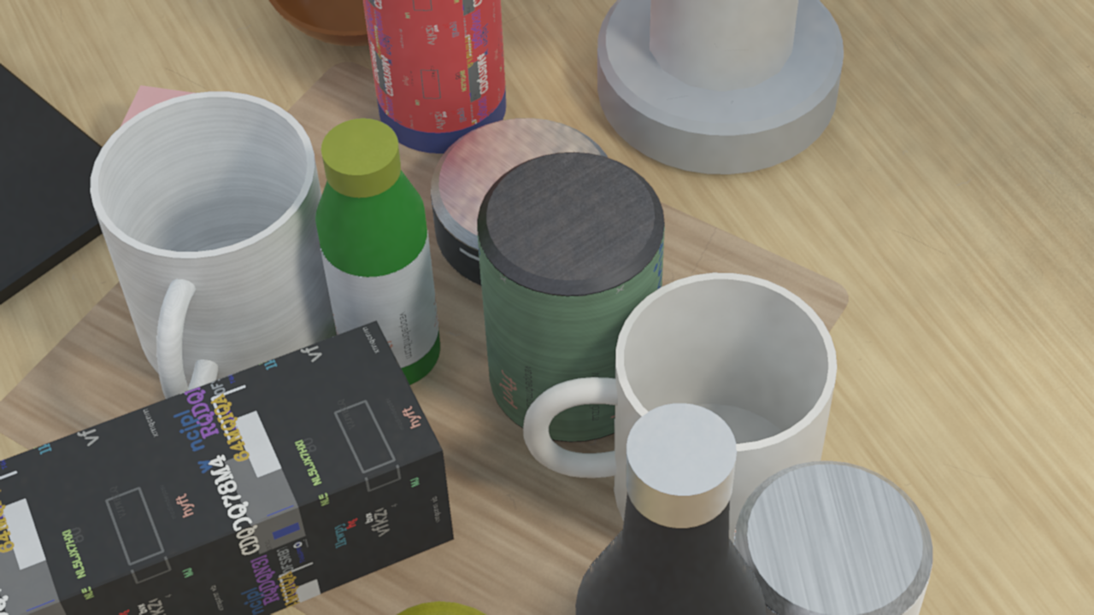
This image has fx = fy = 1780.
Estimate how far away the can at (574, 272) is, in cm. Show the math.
Real size: about 9.1 cm
Opposite edges: (564, 152), (583, 377)
Size in the image = sqrt((583 - 564)^2 + (377 - 152)^2) = 226 px
Distance = focal length * real size / size in the image = 1780 * 9.1 / 226 = 71.7 cm
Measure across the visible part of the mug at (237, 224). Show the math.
Real size: about 8.9 cm
Opposite edges: (114, 267), (320, 196)
Size in the image = sqrt((320 - 114)^2 + (267 - 196)^2) = 218 px
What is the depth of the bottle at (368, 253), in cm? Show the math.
Real size: about 4.3 cm
Opposite edges: (323, 259), (429, 246)
Size in the image = sqrt((429 - 323)^2 + (259 - 246)^2) = 107 px
Distance = focal length * real size / size in the image = 1780 * 4.3 / 107 = 71.5 cm
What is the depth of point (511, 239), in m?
0.690
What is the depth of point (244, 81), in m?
0.901
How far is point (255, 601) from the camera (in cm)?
70.3
